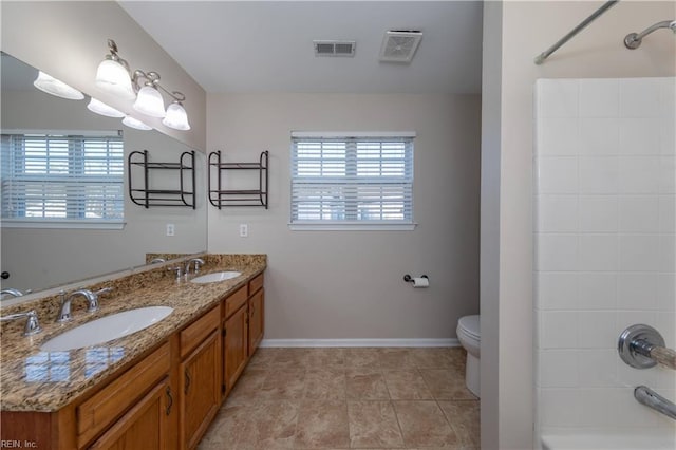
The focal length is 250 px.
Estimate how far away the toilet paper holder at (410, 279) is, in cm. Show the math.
Edges: (402, 278), (429, 278)
Actual size: about 24.7 cm
Size in the image = 429 - 402 = 27 px
Depth = focal length * actual size / size in the image = 250 * 24.7 / 27 = 228.7 cm
